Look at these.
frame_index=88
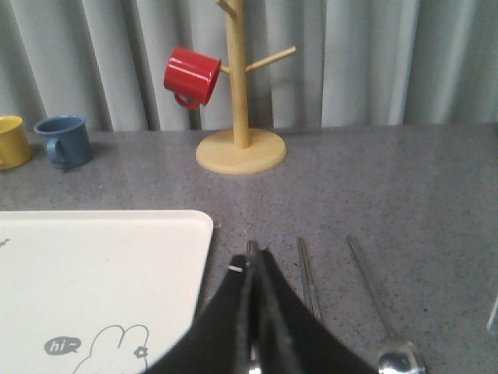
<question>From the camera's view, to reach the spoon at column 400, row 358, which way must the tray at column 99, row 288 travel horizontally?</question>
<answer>right</answer>
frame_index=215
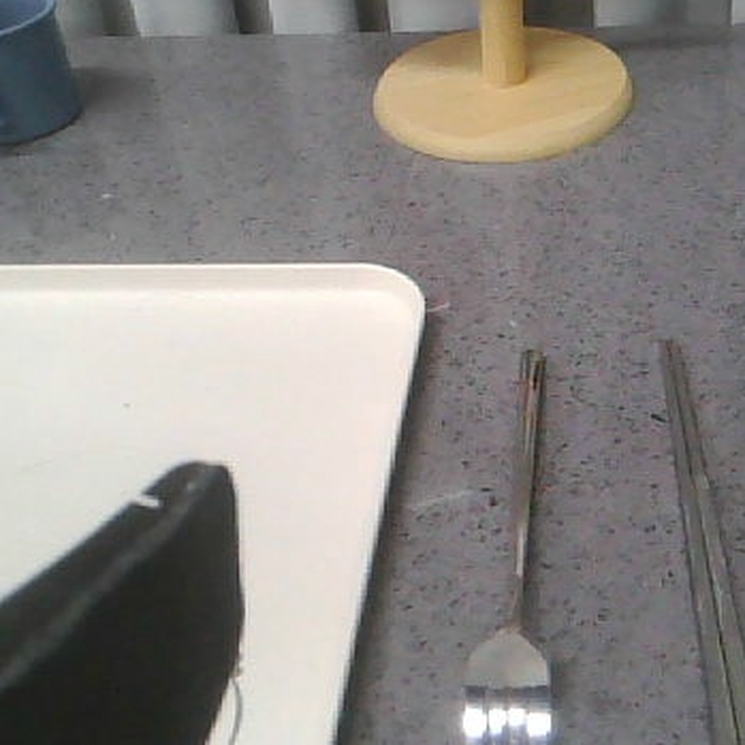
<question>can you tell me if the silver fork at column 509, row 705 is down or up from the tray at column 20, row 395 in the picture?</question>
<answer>down</answer>
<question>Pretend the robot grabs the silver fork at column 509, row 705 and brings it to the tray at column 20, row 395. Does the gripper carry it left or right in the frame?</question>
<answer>left</answer>
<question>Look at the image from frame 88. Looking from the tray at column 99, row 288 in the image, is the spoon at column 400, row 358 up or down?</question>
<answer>down</answer>
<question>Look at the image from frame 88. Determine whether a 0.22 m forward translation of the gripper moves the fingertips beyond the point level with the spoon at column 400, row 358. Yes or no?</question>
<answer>yes</answer>
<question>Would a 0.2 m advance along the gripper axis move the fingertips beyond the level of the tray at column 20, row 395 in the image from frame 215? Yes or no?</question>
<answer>no</answer>
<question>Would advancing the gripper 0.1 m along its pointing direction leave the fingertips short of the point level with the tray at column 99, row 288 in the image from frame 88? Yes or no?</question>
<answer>yes</answer>
